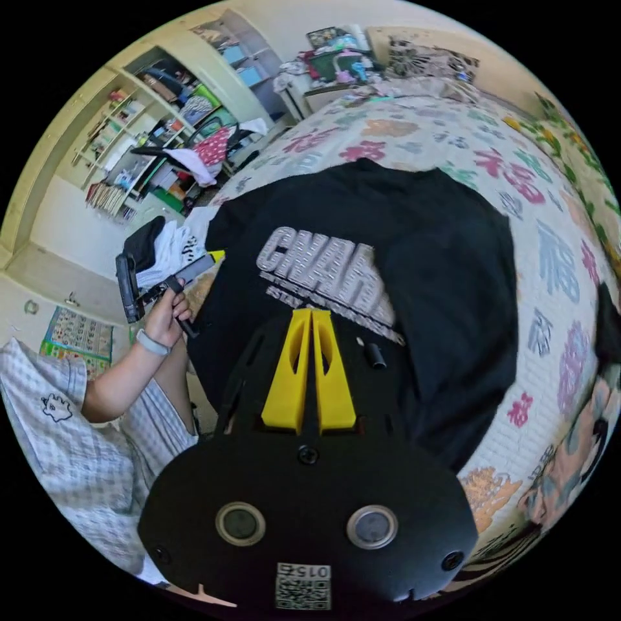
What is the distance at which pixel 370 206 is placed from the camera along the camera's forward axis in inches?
10.44

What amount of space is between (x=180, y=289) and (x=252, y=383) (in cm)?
29.2

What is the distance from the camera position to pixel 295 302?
10.84 inches

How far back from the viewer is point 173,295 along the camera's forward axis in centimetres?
25.7

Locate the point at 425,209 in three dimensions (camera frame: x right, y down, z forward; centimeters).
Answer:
(17.8, -16.6, 22.0)

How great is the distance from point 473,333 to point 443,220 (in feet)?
0.553

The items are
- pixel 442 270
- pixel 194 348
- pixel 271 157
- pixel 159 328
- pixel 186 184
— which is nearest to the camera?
pixel 442 270

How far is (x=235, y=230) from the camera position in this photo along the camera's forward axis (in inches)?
15.81

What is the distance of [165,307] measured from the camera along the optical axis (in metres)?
0.250

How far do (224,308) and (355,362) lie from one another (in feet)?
1.084

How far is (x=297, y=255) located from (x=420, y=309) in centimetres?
21.0

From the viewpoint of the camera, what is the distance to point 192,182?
5.057ft

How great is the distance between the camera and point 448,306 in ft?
0.608

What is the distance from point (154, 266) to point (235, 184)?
0.404 meters

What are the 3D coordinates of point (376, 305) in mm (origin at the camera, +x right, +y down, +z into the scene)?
(83, -14, 223)

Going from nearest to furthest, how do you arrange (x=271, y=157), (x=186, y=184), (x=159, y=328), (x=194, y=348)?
(x=159, y=328)
(x=194, y=348)
(x=271, y=157)
(x=186, y=184)

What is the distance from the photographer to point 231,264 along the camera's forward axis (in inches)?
14.55

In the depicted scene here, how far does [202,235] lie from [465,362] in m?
0.641

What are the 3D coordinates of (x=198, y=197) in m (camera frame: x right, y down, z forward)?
(-1.496, -1.559, 1.807)

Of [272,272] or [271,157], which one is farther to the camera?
[271,157]

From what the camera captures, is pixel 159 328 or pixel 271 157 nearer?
pixel 159 328

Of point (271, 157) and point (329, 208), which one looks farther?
point (271, 157)

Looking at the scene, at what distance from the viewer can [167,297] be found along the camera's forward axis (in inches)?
9.89
